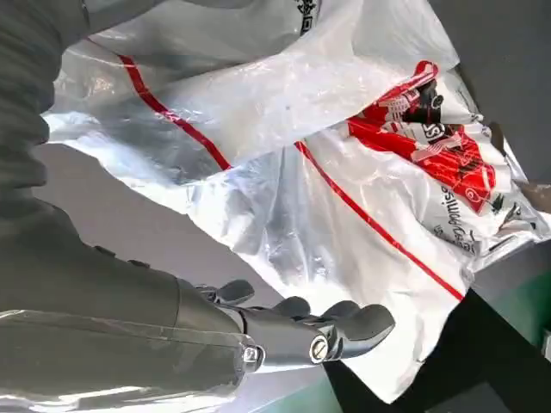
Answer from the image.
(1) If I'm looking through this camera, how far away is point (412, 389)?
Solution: 11.3 inches
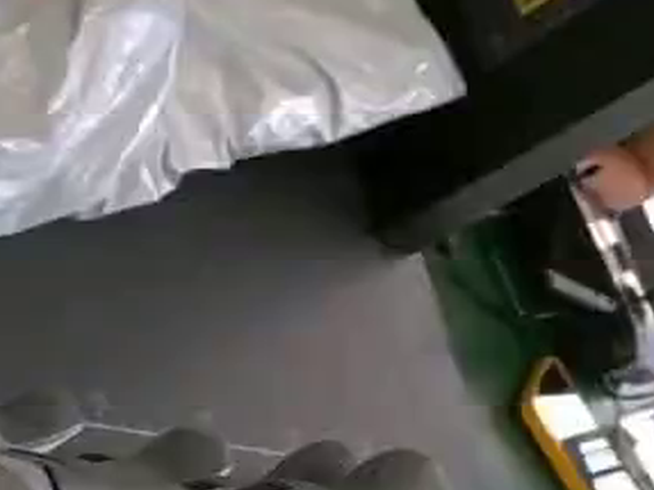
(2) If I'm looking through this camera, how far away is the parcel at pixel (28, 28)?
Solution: 11.2 inches
